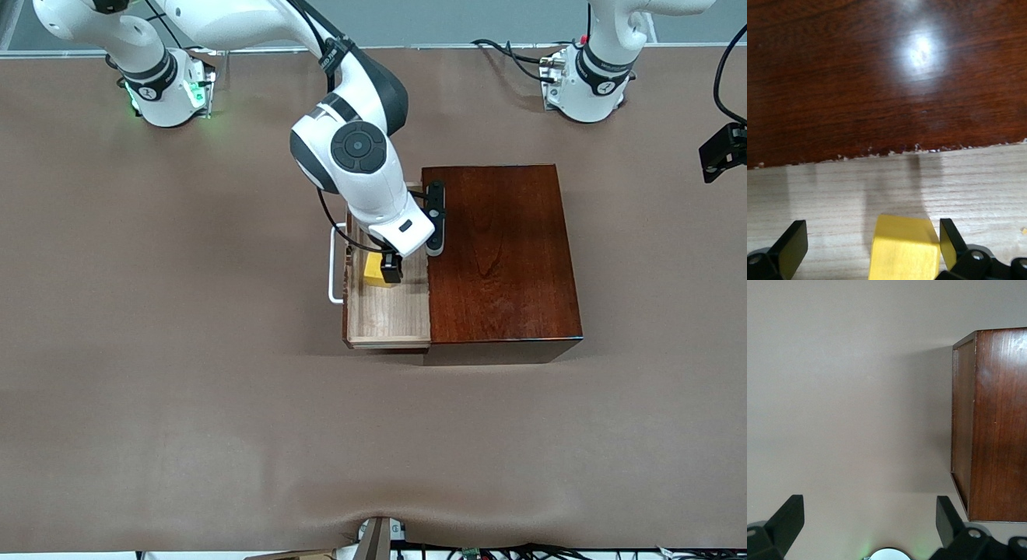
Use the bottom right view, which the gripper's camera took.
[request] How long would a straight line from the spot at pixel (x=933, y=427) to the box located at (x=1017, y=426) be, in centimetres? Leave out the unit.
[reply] 24.8
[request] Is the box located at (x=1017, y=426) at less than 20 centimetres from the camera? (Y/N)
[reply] N
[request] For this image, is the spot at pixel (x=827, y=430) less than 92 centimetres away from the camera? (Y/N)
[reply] Y
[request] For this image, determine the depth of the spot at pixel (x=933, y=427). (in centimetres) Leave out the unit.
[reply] 61.1
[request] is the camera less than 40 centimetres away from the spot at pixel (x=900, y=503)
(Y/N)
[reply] N
